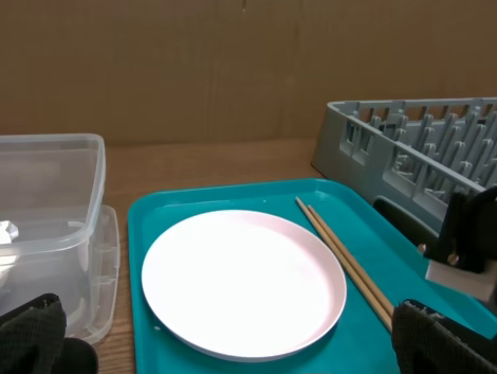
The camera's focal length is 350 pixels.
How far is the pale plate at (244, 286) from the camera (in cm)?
31.4
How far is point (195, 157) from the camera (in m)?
0.573
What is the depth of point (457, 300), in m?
0.324
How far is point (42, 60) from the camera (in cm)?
50.1
